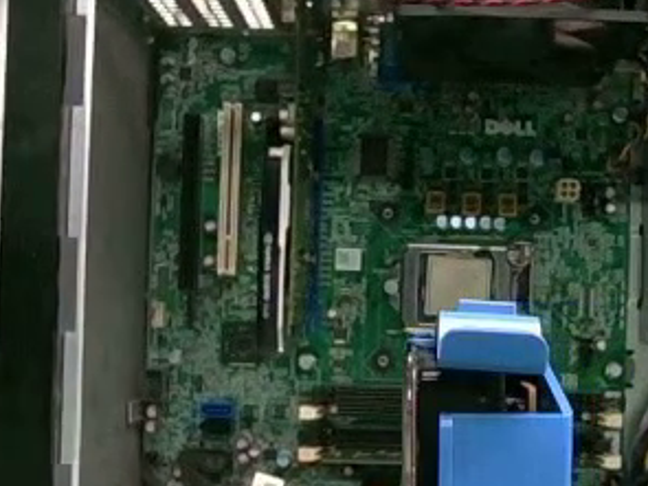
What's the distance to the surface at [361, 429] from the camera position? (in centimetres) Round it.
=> About 43 centimetres.
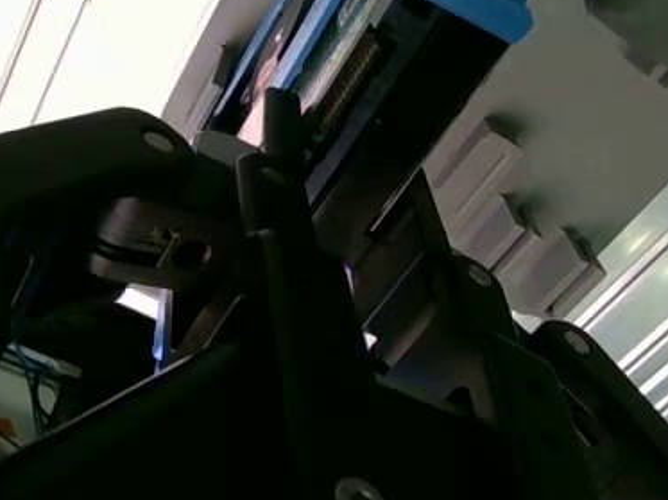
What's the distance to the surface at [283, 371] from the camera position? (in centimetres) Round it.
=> About 8 centimetres.
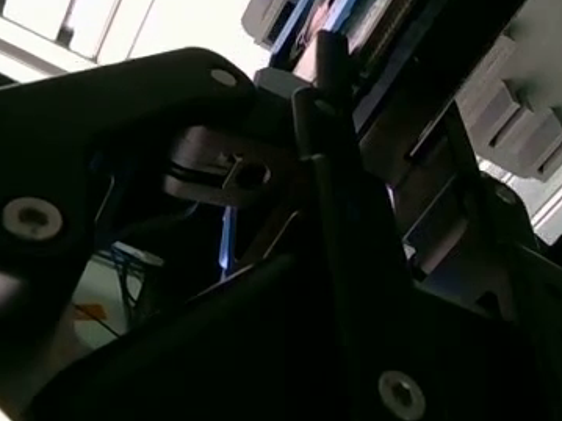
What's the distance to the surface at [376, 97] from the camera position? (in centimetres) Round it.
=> About 13 centimetres.
